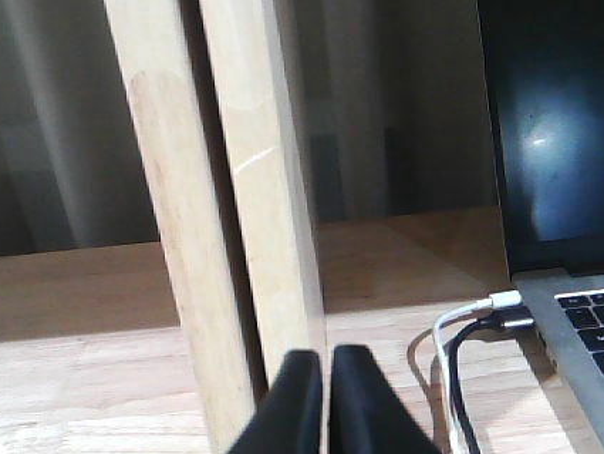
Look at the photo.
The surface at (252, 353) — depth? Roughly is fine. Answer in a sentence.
Its depth is about 24 cm.
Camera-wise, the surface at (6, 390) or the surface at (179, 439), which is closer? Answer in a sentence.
That would be the surface at (179, 439).
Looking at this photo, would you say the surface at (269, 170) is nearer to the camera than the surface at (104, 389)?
Yes
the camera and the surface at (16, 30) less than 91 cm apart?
Yes
